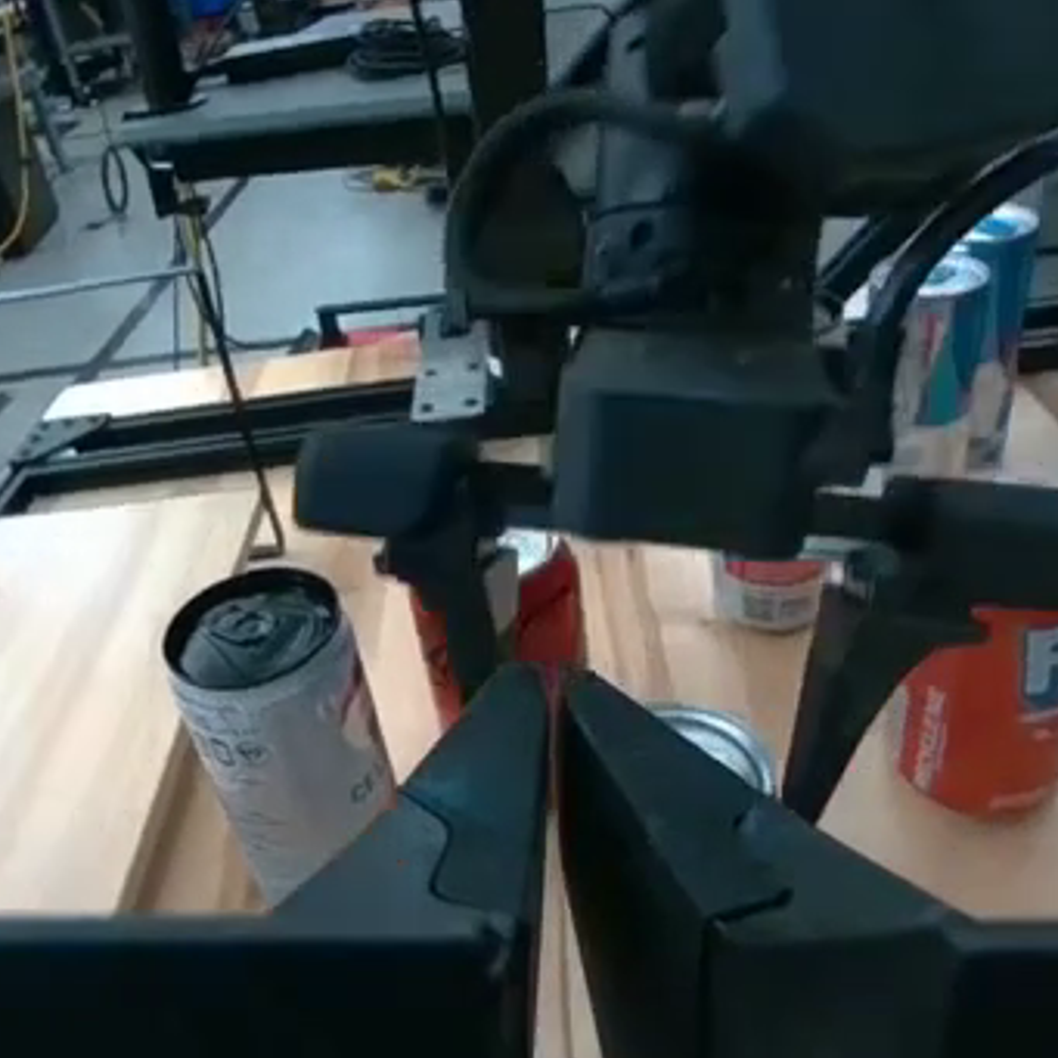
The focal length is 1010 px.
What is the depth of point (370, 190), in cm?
406.7
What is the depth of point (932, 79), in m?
0.159
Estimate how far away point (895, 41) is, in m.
0.158
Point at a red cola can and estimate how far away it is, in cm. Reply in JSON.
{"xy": [547, 637], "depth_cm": 36.8}
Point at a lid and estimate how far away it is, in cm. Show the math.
Position in the image: (249, 631)
Edges: (170, 661), (334, 596)
Size in the image = sqrt((334 - 170)^2 + (661 - 596)^2) = 176 px
Physical size: about 5.2 cm
Distance = focal length * physical size / size in the image = 1010 * 5.2 / 176 = 29.8 cm
